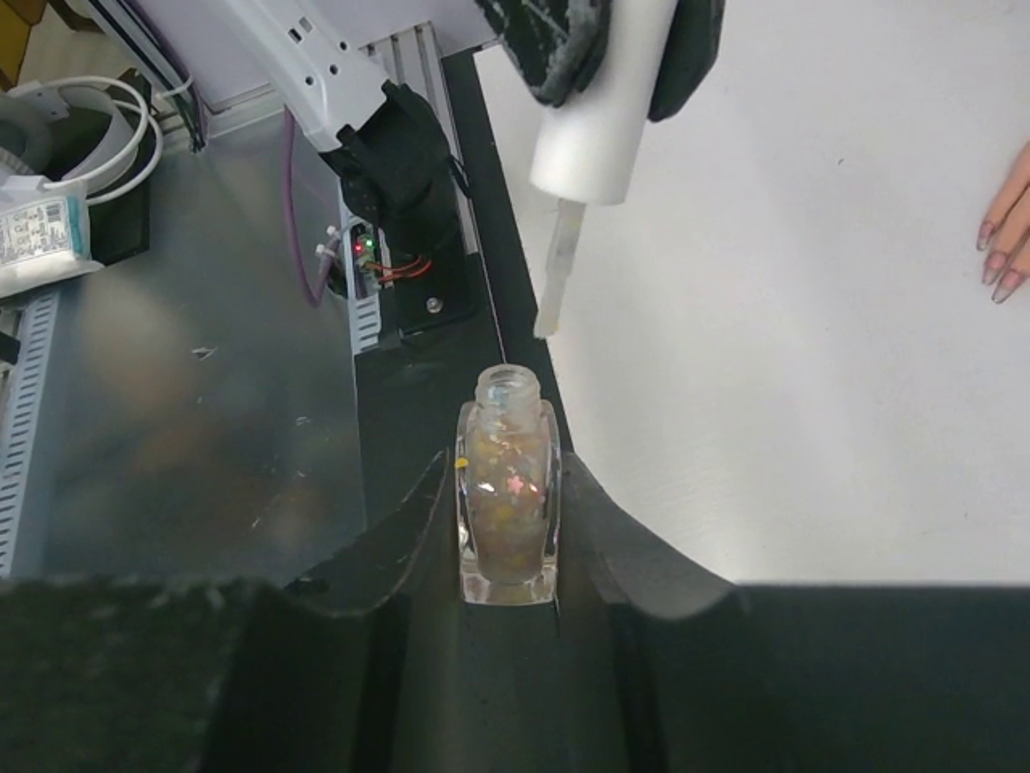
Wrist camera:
width of the bottle near (506, 451)? A rough figure will do.
20 millimetres
Checking: how far is the bottle near (506, 451) from my camera right now? A rough figure will do.
119 millimetres
How far does the white cylindrical cap near (588, 144) sit from the bottle near (506, 451)? A rough figure will do.
56 millimetres
What does the bottle near (506, 451) measure lengthwise? A rough figure will do.
48 millimetres
